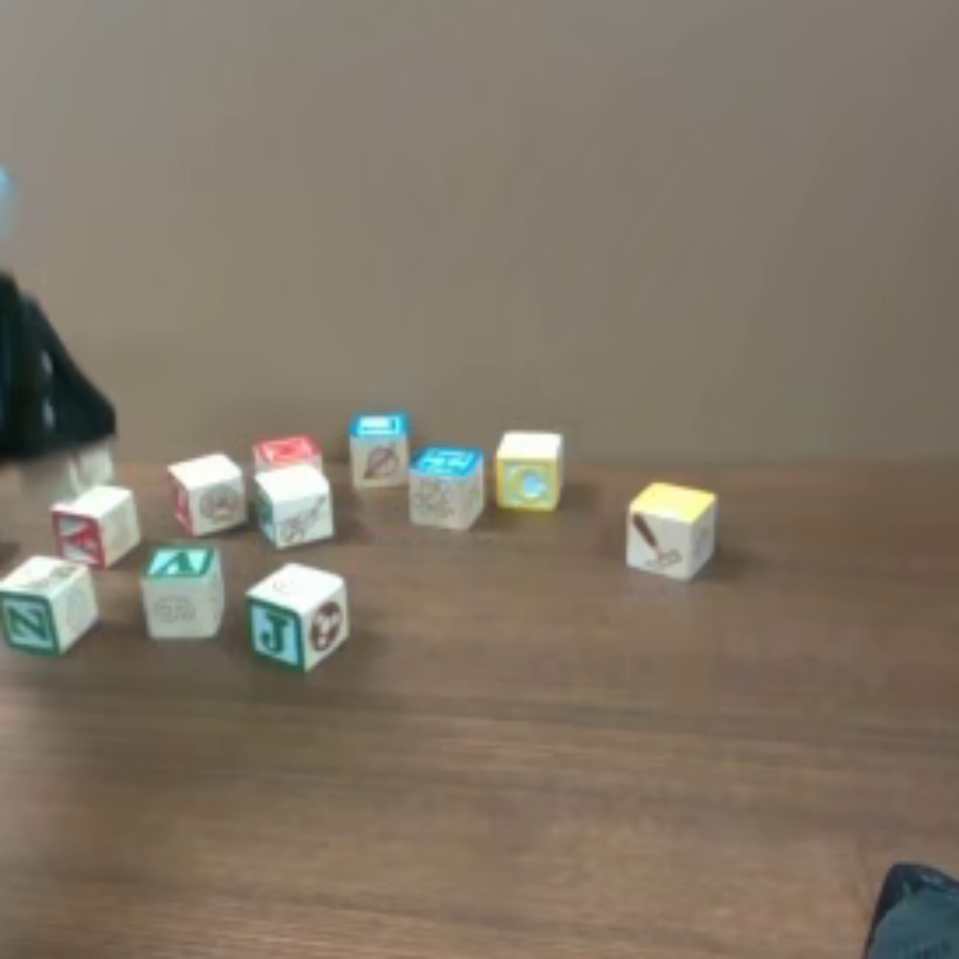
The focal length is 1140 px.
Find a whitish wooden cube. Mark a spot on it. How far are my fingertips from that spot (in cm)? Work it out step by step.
Where the fingertips would meet: at (316, 917), depth ≈ 9.5 cm
Whitish wooden cube: at (295, 607), depth ≈ 45.5 cm
Forward = object depth − fingertip depth = 45.5 − 9.5 = 36.0 cm
Right of the fingertips ≈ -0.9 cm
Down from the fingertips ≈ 0.8 cm
Total distance = √(forward² + right² + down²) = √(36.0² + (-0.9)² + 0.8²) = 36.0 cm
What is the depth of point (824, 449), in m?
0.60
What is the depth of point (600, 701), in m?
0.43
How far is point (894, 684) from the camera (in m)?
0.42
